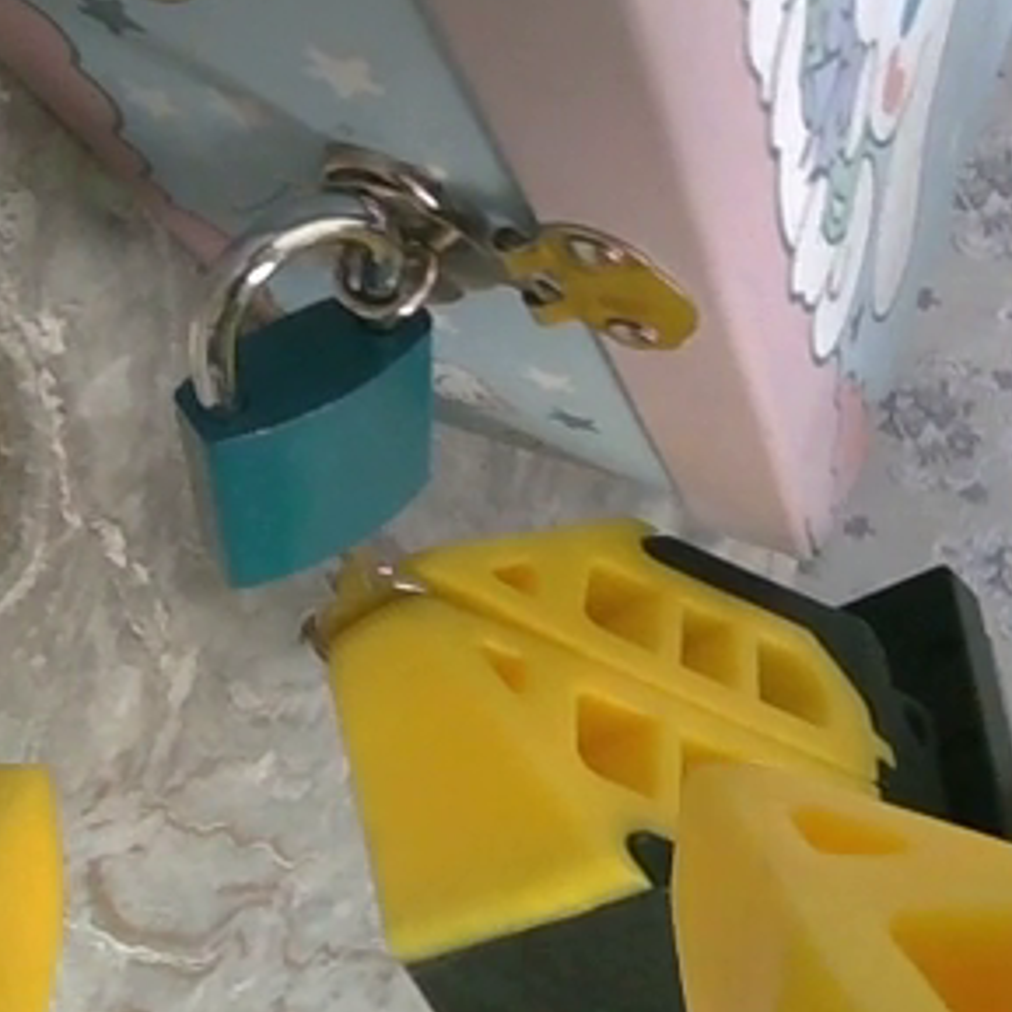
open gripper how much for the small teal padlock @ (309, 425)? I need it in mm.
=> 25 mm
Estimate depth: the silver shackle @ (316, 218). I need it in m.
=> 0.117 m
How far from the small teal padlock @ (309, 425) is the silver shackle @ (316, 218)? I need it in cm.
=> 1.9 cm
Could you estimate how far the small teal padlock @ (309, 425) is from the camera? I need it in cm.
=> 12.4 cm
